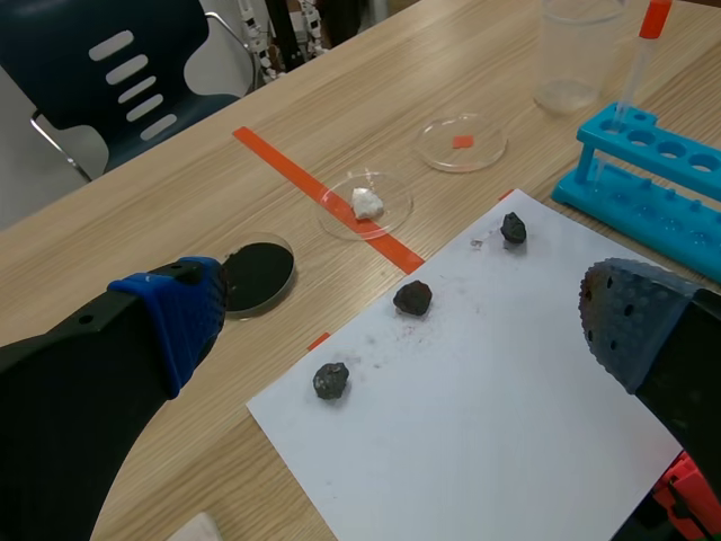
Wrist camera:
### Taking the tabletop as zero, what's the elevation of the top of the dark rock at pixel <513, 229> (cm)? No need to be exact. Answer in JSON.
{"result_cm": 2}

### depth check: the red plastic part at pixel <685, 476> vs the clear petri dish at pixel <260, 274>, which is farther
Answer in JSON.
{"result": "clear petri dish"}

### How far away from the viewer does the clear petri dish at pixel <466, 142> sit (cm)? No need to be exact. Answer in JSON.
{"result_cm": 46}

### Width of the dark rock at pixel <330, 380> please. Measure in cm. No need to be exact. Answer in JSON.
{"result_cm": 2}

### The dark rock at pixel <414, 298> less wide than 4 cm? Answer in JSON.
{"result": true}

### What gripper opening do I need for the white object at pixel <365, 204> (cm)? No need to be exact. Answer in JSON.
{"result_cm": 3}

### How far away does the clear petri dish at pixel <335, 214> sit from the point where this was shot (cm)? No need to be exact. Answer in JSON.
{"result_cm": 42}

